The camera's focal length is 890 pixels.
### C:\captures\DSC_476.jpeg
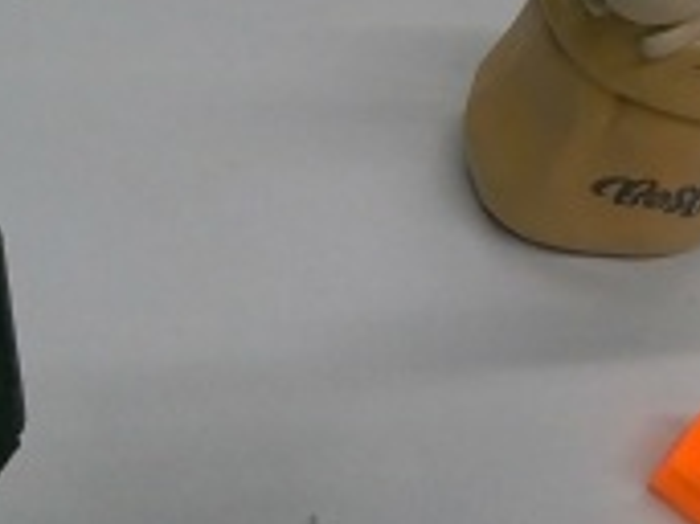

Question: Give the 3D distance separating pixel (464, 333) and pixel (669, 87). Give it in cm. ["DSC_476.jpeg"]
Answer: 7.9

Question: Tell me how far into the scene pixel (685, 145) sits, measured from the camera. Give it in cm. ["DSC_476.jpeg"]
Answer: 20.9

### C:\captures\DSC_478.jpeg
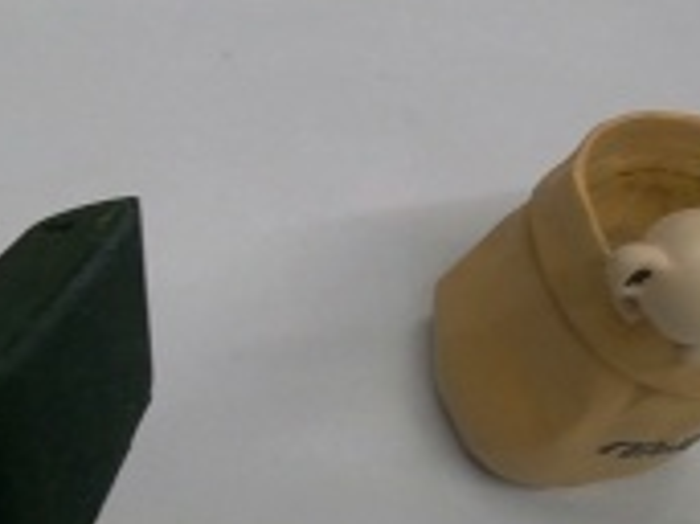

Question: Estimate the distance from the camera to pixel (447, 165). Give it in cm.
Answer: 29.2

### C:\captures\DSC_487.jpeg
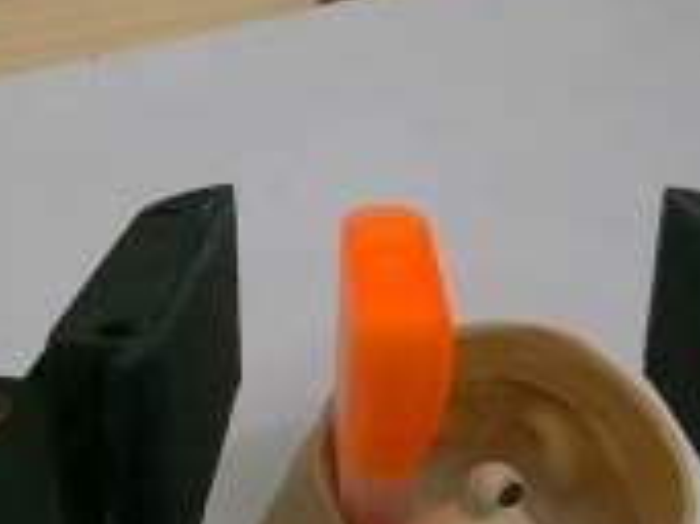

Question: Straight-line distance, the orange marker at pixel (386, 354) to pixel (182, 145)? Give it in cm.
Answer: 21.9

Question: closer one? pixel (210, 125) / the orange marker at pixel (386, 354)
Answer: orange marker at pixel (386, 354)

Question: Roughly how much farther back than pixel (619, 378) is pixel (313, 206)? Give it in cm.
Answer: 13.1

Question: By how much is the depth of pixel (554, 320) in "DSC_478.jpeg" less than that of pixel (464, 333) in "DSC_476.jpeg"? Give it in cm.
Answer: 3.7

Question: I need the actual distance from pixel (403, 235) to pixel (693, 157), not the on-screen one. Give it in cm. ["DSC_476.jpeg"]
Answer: 7.9

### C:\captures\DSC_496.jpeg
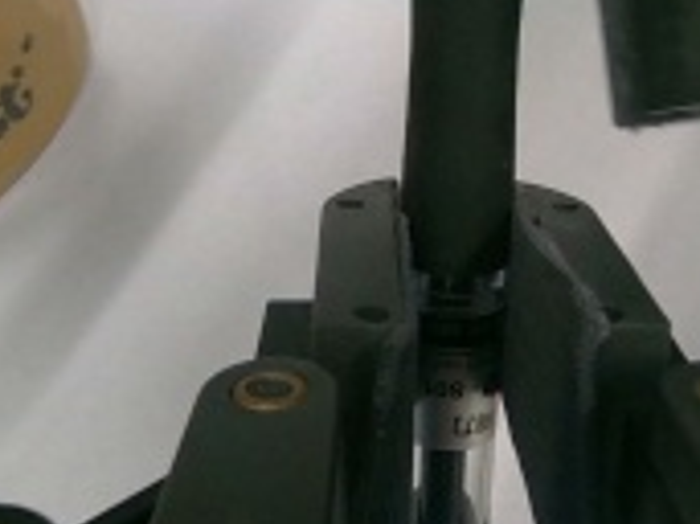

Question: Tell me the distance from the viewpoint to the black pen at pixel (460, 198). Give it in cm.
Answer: 9.1

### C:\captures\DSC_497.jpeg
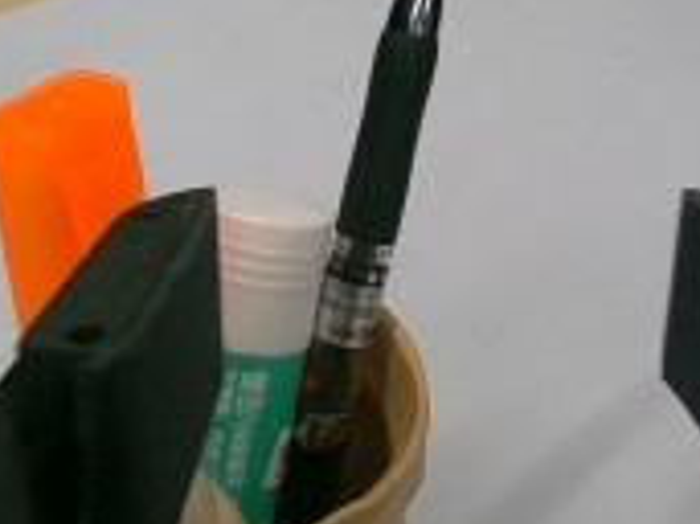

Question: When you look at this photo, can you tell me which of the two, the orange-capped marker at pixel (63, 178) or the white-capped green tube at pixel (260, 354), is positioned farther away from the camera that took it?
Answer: white-capped green tube

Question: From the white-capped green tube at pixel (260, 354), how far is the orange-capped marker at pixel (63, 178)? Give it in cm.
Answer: 4.9

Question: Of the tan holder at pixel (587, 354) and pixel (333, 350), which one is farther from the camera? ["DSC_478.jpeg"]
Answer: pixel (333, 350)

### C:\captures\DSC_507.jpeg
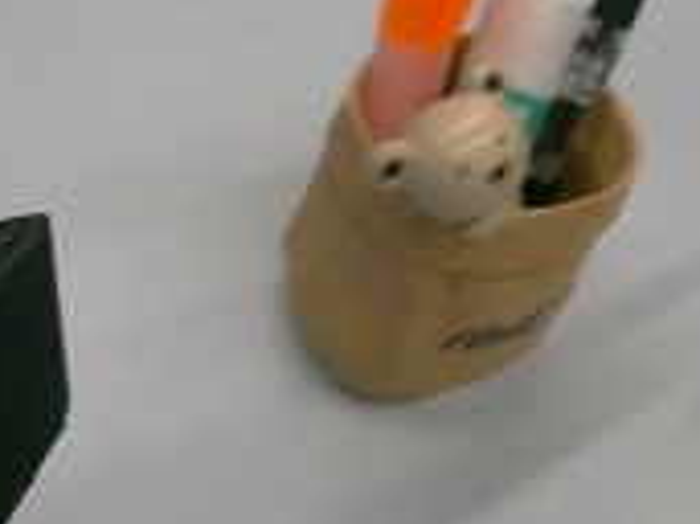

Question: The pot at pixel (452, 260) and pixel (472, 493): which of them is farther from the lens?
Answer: pixel (472, 493)

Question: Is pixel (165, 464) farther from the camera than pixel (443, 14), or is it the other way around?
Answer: pixel (165, 464)

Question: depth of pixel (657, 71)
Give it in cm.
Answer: 37.3

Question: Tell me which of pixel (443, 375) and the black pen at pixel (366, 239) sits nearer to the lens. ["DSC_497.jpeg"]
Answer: black pen at pixel (366, 239)

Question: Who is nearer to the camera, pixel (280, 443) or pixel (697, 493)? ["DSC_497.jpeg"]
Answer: pixel (280, 443)

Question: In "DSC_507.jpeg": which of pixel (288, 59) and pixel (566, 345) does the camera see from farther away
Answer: pixel (288, 59)

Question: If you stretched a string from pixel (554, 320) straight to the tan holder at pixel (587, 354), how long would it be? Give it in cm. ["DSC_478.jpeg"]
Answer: 1.0

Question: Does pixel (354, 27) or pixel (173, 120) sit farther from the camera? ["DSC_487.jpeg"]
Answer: pixel (354, 27)

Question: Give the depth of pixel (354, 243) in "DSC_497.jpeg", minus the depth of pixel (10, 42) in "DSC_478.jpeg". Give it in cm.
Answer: -10.9

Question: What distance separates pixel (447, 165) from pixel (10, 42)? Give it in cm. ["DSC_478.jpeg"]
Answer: 14.1

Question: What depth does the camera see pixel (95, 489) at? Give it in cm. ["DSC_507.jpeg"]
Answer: 22.6

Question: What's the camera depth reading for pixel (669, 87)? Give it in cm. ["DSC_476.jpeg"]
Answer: 19.7

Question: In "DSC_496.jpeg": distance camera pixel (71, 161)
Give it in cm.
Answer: 20.5

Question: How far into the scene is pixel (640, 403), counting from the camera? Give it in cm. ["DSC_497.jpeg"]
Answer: 25.6

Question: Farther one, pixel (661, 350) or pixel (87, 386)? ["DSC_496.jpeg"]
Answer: pixel (87, 386)

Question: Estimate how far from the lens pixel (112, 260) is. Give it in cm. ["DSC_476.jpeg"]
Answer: 22.8

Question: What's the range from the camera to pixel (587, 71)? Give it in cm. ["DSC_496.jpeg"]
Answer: 21.7

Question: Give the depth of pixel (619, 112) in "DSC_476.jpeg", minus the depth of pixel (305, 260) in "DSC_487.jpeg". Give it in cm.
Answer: -9.4

